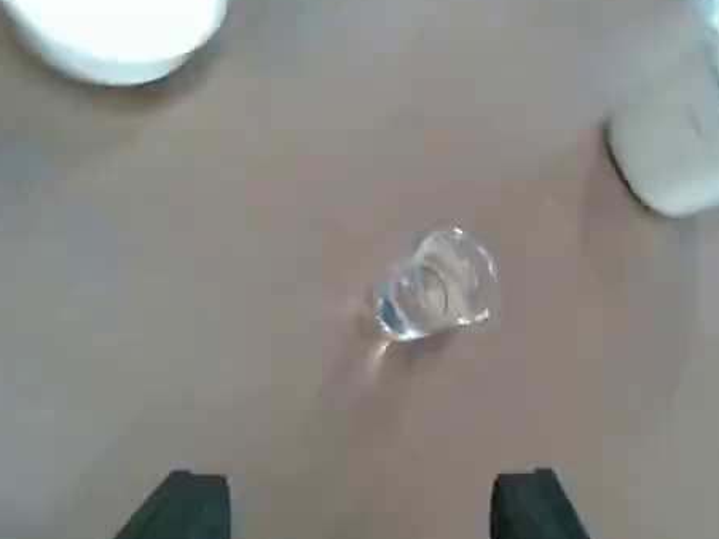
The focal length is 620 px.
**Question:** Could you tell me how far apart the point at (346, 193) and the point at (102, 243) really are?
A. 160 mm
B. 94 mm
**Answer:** A. 160 mm

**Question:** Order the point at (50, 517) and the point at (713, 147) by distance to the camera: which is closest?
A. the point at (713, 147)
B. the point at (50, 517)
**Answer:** B. the point at (50, 517)

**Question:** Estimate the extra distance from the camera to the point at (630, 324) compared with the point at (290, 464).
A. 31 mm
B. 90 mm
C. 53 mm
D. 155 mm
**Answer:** D. 155 mm

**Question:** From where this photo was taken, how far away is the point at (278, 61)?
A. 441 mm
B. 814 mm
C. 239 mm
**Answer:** A. 441 mm

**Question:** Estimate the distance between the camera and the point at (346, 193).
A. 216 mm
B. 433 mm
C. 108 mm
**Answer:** B. 433 mm

